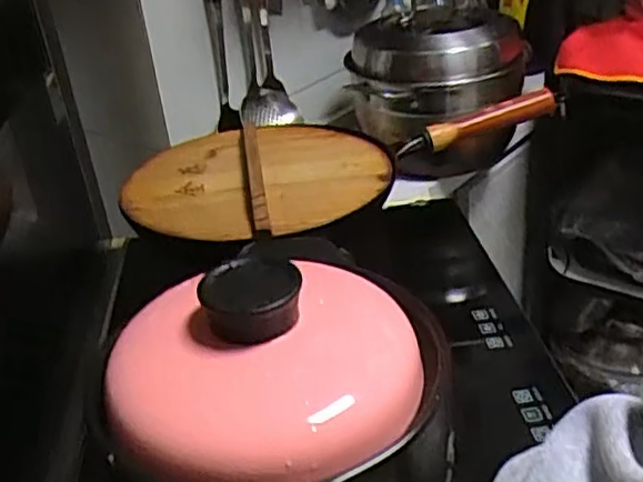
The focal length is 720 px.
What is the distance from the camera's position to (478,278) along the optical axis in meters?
1.192

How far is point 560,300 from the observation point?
1.689m

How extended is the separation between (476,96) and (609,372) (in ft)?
2.727

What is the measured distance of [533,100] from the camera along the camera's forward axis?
0.903 meters

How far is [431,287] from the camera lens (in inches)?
46.89

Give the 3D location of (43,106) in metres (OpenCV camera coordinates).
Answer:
(-0.343, -0.167, 0.874)

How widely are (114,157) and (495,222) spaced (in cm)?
72.0

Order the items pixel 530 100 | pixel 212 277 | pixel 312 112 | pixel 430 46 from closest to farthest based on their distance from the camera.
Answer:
1. pixel 212 277
2. pixel 530 100
3. pixel 430 46
4. pixel 312 112

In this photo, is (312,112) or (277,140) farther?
(312,112)

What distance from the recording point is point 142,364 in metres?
0.394

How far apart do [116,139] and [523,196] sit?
2.535 ft

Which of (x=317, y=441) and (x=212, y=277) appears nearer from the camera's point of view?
(x=317, y=441)

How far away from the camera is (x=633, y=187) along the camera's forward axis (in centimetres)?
125.6

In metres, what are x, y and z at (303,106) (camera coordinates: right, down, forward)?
(-0.028, -0.215, 1.141)

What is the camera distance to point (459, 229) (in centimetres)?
111.5

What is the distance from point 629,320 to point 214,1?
1115mm

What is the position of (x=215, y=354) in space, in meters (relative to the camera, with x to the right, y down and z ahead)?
(-0.057, 0.062, 0.387)

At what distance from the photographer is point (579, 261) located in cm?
137.5

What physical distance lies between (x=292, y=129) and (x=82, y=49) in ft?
1.055

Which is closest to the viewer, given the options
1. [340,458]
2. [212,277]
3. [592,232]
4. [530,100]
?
[340,458]

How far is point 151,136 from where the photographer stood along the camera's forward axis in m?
1.085

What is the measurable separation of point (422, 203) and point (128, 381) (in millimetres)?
748

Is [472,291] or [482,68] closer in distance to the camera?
[482,68]
